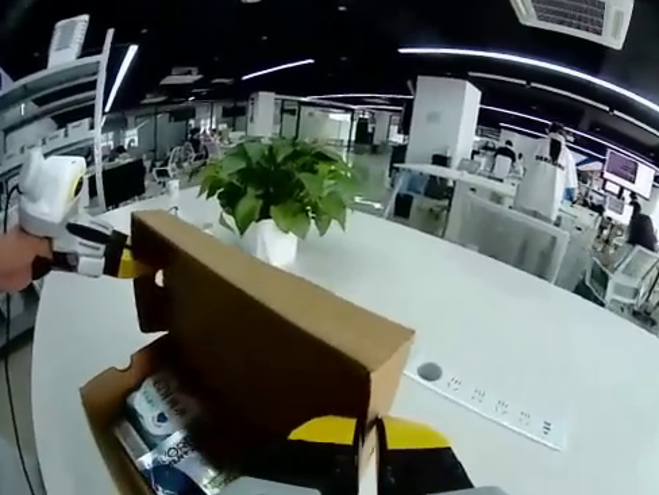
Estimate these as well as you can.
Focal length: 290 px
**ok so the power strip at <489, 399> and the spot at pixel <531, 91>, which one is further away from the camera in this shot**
The spot at pixel <531, 91>

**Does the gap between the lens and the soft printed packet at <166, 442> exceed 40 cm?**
No

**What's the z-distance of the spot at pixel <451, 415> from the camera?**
31 cm

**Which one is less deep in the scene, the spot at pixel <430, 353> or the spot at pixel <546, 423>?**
The spot at pixel <546, 423>

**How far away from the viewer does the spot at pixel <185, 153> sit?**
486 cm

